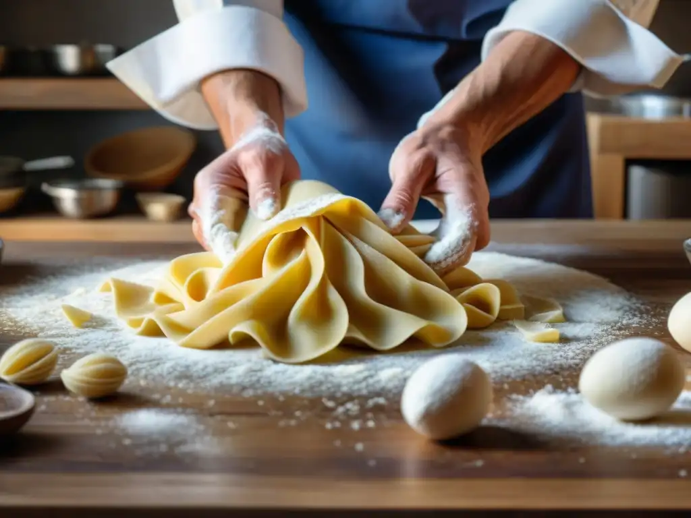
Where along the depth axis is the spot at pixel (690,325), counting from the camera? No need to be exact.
Its depth is about 131 cm.
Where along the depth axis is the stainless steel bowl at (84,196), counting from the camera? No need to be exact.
Its depth is about 237 cm.
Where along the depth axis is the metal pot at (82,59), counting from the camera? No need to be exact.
Its depth is about 251 cm.
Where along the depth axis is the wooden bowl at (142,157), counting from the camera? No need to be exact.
Its depth is about 269 cm.
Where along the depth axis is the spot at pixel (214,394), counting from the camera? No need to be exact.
Its depth is about 124 cm.
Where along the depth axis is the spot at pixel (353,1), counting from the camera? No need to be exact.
Its depth is about 175 cm.
